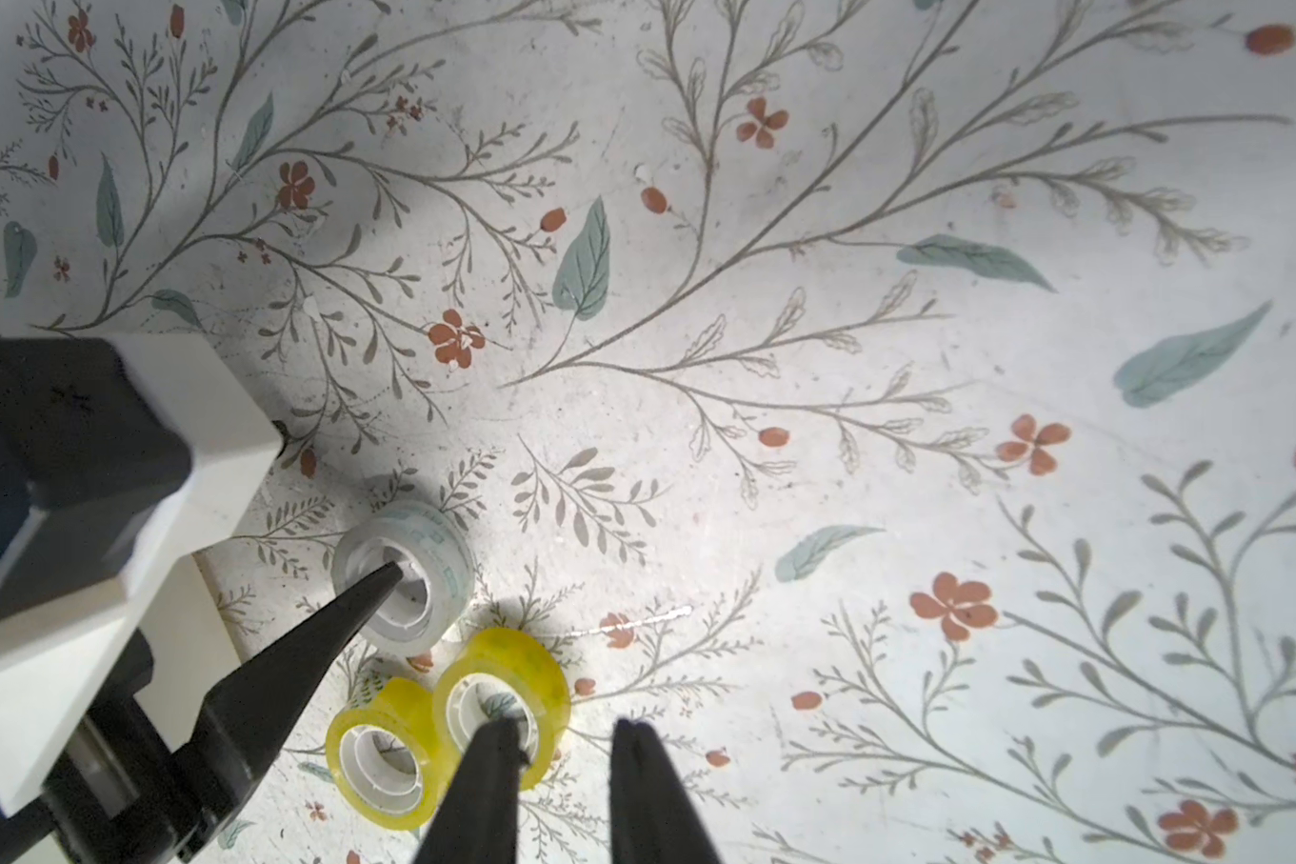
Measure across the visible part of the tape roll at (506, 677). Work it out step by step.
True span ≈ 4.4 cm
Opposite edges: (447, 670), (563, 733)
Span in pixels = sqrt((563 - 447)^2 + (733 - 670)^2) = 132 px
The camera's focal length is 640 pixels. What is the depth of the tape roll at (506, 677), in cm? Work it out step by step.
Distance from the camera = focal length * true span / span in pixels = 640 * 4.4 / 132 = 21.3 cm
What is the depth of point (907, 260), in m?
0.164
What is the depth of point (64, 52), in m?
0.243
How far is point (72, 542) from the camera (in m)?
0.099
